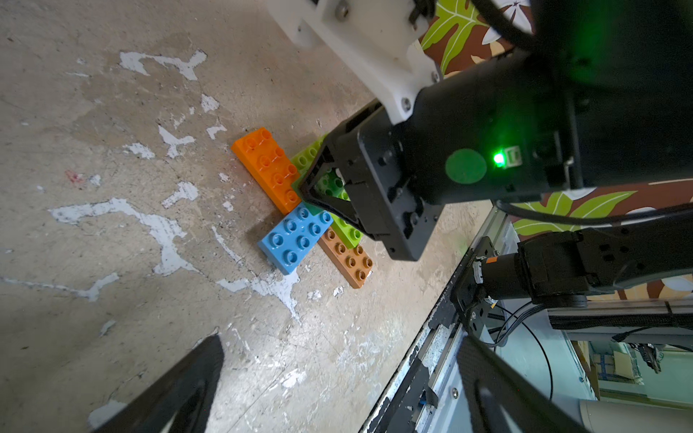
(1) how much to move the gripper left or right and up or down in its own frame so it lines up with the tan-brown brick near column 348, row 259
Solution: Right 0.005 m, then down 0.053 m
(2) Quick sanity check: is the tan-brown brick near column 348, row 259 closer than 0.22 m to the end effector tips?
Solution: Yep
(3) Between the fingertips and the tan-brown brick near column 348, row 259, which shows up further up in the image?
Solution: The tan-brown brick near column 348, row 259
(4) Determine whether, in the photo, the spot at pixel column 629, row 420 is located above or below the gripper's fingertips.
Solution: Below
